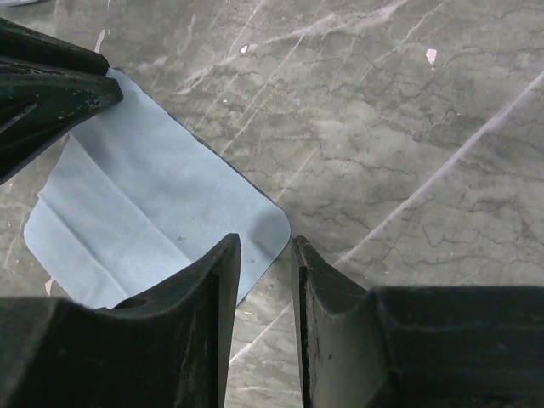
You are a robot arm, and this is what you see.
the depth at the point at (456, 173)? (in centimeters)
About 12.9 cm from the camera.
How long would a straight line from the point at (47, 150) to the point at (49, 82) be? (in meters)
I'd say 0.077 m.
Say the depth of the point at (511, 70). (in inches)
I'd estimate 4.7 in.
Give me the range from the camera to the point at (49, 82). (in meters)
Roughly 0.138 m from the viewpoint.
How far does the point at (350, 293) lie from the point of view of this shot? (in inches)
3.3 in from the camera.
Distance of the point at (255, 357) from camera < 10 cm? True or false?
False.
